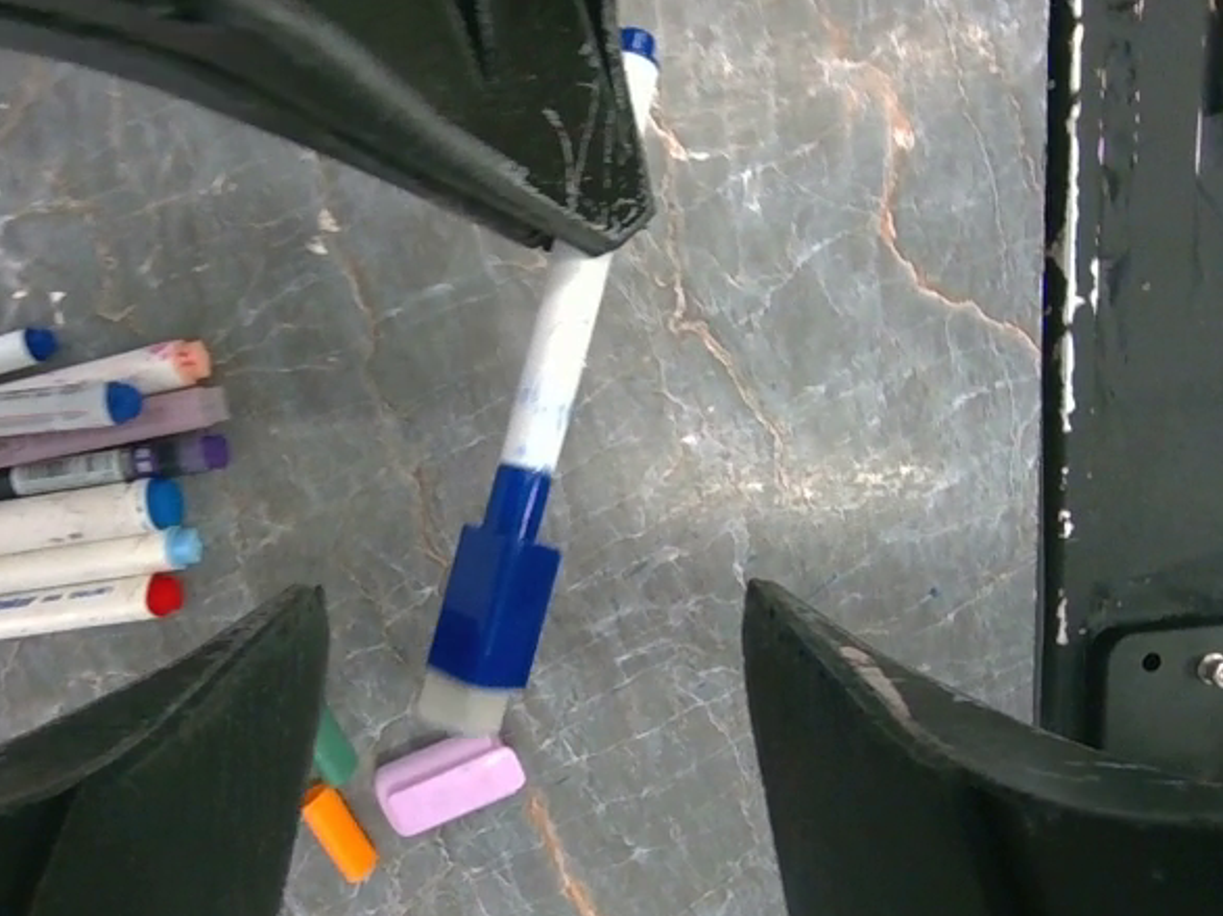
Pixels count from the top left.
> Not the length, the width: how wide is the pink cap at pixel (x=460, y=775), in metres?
0.022
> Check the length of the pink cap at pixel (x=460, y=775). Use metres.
0.041
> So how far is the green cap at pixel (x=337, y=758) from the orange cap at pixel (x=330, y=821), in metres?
0.020
